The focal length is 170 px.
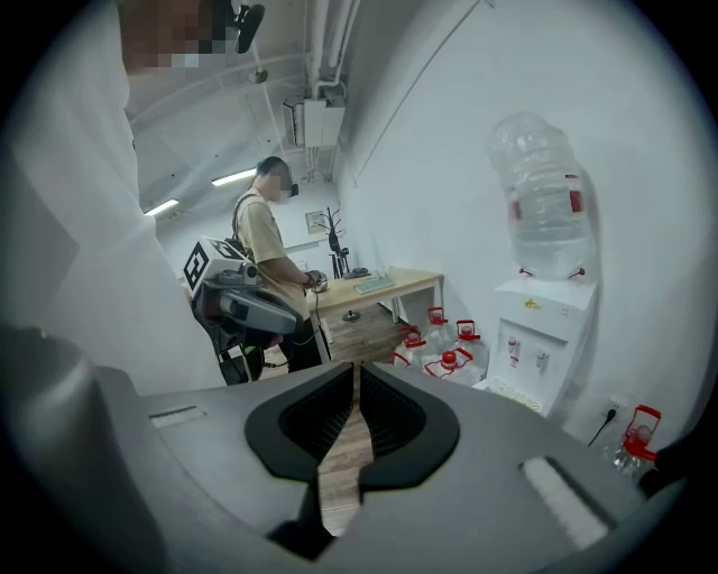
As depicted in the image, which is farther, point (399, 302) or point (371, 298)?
point (399, 302)

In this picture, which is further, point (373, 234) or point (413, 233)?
point (373, 234)

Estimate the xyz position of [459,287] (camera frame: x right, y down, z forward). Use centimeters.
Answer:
(66.4, 4.5, 102.7)

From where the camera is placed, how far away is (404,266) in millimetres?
1715

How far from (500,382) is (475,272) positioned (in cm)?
60.3

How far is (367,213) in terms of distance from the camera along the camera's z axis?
2402 millimetres

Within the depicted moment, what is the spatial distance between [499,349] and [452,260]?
0.672 m

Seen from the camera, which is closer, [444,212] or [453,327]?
[444,212]

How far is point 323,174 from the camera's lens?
3986mm

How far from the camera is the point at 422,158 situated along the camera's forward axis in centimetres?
103.6

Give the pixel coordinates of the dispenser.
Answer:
[542,338]

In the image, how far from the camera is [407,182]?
1298 millimetres

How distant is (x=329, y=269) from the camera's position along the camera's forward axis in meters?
4.273

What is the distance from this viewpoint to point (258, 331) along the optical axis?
0.220 metres

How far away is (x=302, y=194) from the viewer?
4.030 m

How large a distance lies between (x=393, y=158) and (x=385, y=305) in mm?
1954

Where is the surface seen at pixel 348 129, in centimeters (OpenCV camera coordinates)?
(-18.6, -252.8, 225.6)

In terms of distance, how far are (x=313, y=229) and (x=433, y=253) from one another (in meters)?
3.609
